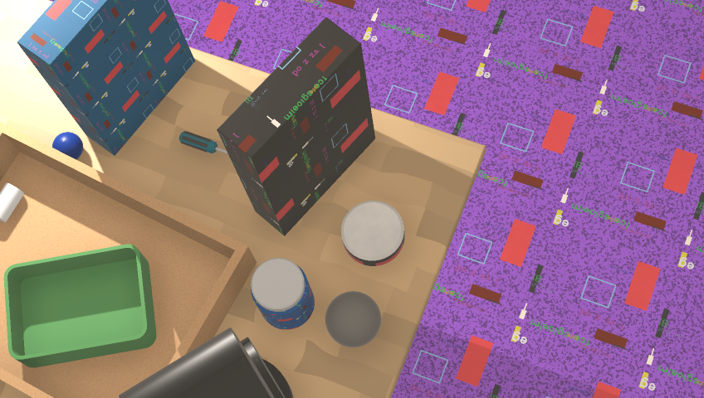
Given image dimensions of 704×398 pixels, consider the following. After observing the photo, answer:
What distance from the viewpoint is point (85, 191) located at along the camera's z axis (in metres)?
1.681

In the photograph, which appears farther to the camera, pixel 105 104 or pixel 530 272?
pixel 530 272

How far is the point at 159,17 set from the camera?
5.175 feet

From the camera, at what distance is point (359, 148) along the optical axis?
1.649m

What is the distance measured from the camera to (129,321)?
1610 mm

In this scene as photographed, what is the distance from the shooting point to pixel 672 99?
2.516 m

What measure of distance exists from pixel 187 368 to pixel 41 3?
95.3 cm

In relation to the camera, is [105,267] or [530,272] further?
[530,272]

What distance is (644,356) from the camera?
234.0 centimetres

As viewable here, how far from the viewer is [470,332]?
2.383 meters

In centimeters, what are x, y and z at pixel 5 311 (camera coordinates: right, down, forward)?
(-47.4, 15.4, 163.1)

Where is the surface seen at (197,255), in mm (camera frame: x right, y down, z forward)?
(-213, 78, 1637)

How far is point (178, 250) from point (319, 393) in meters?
0.279

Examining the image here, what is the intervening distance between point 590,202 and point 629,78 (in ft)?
0.971

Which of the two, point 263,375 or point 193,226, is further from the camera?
point 193,226

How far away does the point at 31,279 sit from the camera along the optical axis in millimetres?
1640

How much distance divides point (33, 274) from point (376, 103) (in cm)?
109.6
